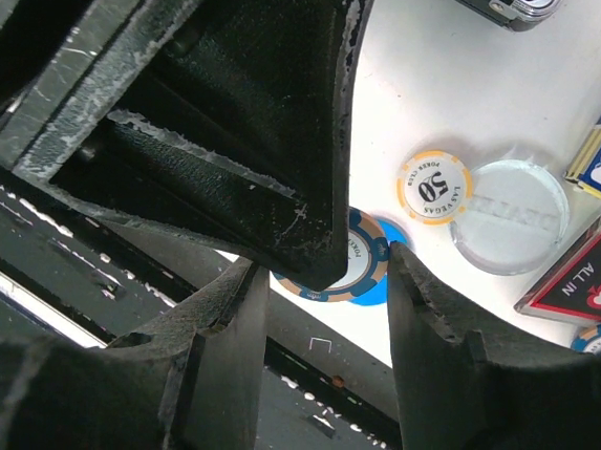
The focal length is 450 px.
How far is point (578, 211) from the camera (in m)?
0.245
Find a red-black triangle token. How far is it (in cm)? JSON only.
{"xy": [580, 295], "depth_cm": 24.4}
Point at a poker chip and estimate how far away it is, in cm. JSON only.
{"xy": [434, 187], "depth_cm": 24.2}
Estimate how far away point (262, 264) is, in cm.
11.6
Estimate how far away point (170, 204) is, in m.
0.098
